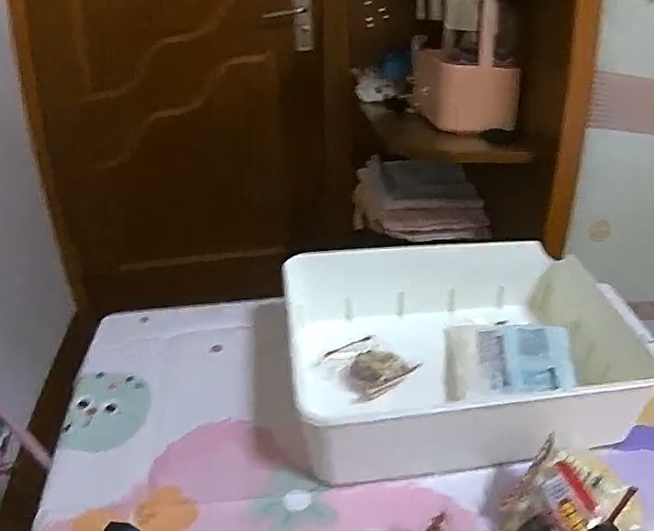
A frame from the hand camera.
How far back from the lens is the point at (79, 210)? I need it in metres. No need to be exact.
About 1.62 m from the camera.

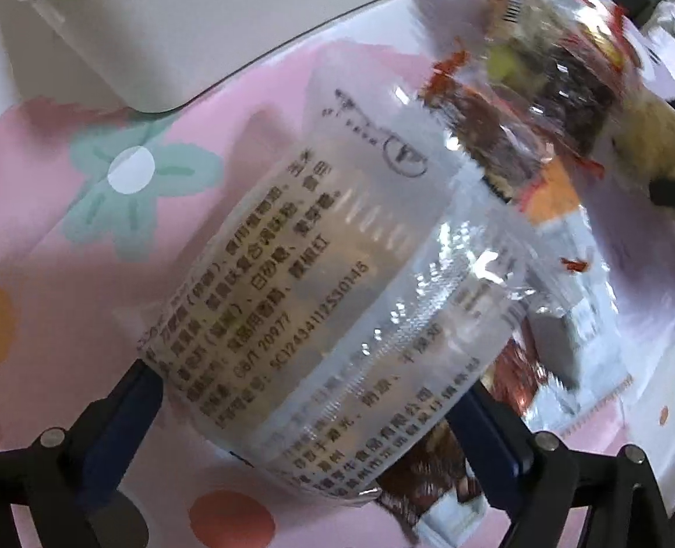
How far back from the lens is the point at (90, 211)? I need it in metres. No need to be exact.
About 0.12 m from the camera.

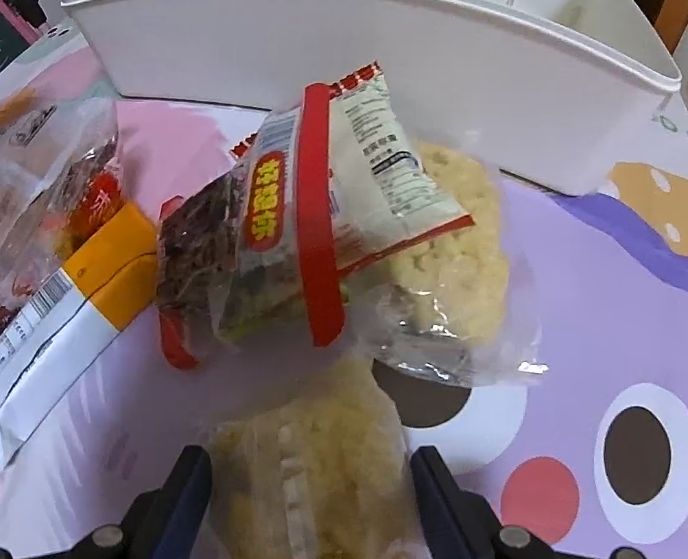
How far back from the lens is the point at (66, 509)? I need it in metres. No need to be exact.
About 0.11 m from the camera.

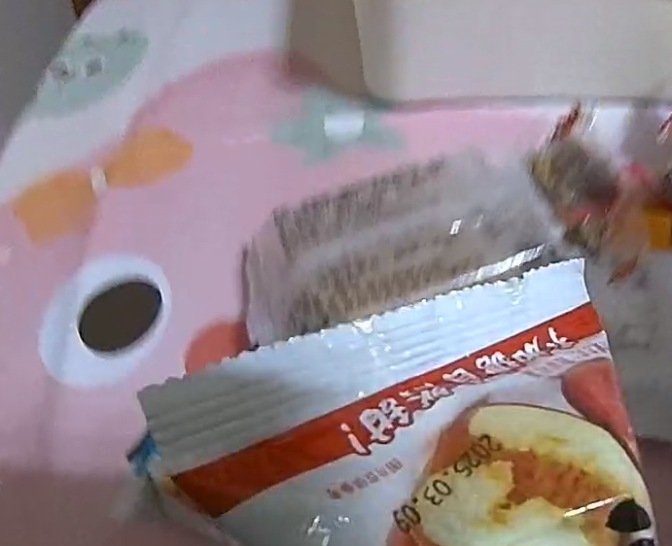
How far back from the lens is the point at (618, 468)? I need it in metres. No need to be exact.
About 0.07 m from the camera.

